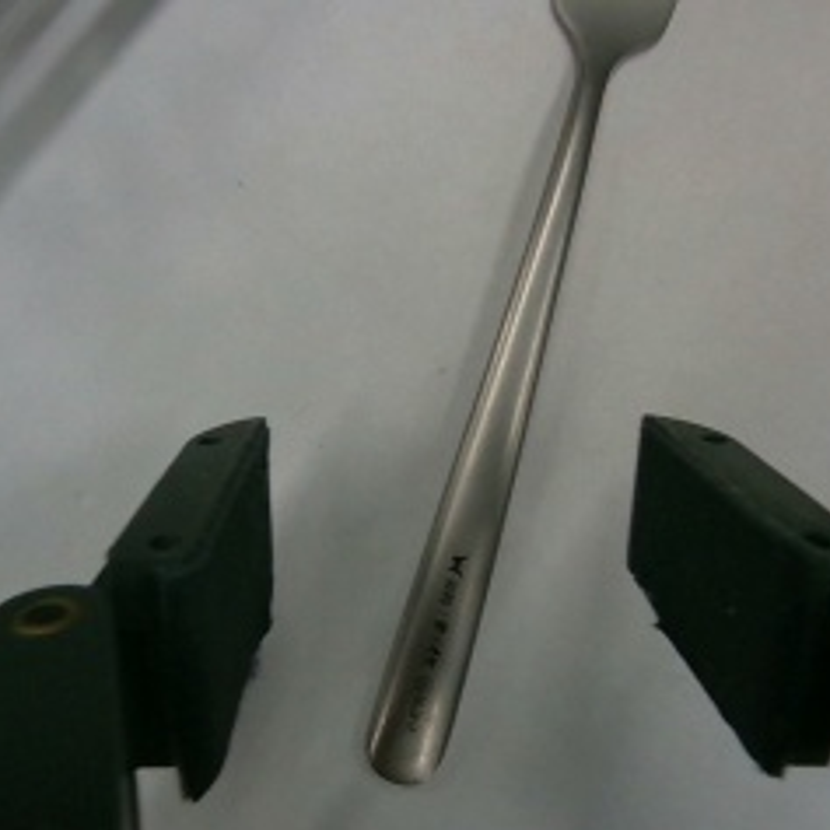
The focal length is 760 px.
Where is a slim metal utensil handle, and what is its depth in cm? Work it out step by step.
Pixel: (422, 681)
Edges: (397, 778), (587, 67)
Span in pixels = sqrt((587 - 397)**2 + (778 - 67)**2) = 736 px
True span ~ 12.8 cm
Depth = focal length * true span / span in pixels = 760 * 12.8 / 736 = 13.2 cm
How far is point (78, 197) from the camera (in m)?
0.129
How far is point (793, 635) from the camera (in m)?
0.070
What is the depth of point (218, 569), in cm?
7.2
